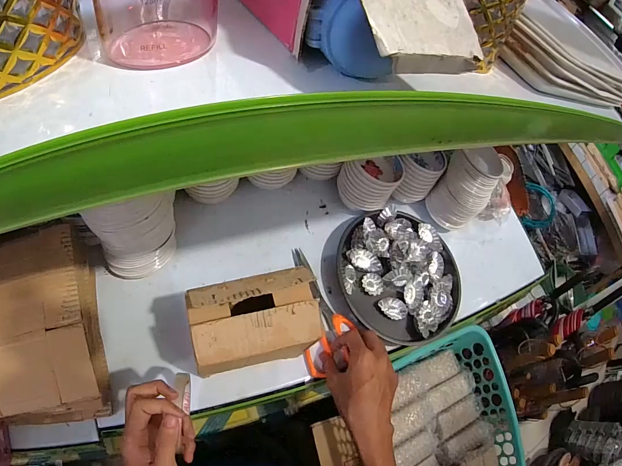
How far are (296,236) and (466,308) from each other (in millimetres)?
332

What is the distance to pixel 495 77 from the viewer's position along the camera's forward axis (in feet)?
0.825

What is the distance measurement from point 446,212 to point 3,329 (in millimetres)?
659

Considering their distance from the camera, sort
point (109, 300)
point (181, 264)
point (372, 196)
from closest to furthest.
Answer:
point (109, 300) < point (181, 264) < point (372, 196)

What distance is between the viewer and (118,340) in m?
0.395

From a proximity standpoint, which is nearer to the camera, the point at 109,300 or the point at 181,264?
the point at 109,300

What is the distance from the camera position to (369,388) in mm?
372

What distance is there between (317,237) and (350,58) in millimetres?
405

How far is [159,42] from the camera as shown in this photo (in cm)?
16.5

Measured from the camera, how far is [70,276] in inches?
11.94

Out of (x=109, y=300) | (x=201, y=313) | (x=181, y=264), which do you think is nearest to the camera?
(x=201, y=313)

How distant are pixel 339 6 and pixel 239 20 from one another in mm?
89

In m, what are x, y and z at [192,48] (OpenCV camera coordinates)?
(-0.059, -0.103, 0.167)

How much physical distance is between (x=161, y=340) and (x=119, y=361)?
0.064 m

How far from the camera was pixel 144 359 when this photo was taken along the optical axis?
39.2 cm

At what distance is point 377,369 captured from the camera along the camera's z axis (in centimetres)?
38.8

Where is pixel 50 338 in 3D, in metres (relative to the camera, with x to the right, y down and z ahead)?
(-0.250, 0.103, 0.264)

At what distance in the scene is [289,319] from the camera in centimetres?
33.6

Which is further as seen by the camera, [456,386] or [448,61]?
[456,386]

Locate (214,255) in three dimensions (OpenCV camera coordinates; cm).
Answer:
(-13.9, 3.2, 49.6)

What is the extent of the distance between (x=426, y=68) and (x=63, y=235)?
1.242 feet

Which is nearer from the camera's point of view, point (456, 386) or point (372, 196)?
point (372, 196)

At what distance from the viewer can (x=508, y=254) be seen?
0.637 metres
